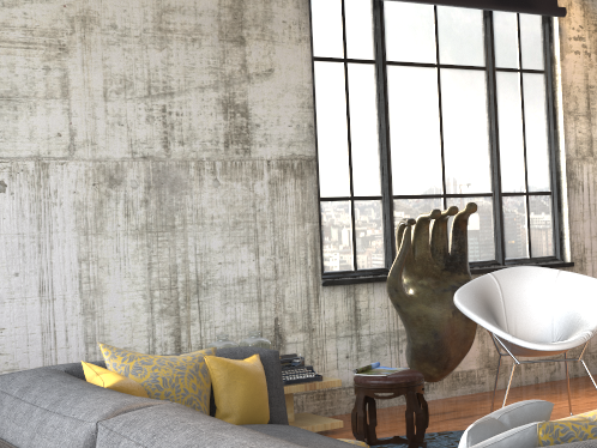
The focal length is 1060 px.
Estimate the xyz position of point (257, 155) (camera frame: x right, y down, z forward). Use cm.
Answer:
(-29, -48, 741)

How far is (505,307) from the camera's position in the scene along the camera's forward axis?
7026mm

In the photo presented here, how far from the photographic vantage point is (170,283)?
277 inches

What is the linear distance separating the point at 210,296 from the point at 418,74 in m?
2.53

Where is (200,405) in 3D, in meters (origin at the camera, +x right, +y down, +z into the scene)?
(-0.38, 0.71, 4.16)

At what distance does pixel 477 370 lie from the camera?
8388mm

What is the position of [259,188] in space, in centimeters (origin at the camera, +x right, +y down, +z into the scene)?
(-27, -25, 741)

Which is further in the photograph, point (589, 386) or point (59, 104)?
point (589, 386)

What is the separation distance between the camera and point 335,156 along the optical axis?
25.8ft

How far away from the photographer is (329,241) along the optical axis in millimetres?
7824

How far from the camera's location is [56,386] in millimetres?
3724

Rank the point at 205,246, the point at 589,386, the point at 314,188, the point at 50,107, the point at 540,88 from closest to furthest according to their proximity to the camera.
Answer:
the point at 50,107 → the point at 205,246 → the point at 314,188 → the point at 589,386 → the point at 540,88

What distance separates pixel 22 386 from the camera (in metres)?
3.89

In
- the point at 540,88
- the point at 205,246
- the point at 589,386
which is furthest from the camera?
the point at 540,88

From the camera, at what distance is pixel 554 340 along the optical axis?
6969 mm

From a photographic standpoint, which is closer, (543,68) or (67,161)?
(67,161)

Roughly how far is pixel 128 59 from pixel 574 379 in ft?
15.0

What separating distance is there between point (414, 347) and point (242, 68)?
7.49ft

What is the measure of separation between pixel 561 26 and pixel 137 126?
13.2 ft

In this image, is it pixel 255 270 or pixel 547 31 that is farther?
pixel 547 31

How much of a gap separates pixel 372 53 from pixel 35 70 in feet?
8.75

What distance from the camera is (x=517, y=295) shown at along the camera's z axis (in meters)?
7.07

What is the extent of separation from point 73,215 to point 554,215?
14.0 feet
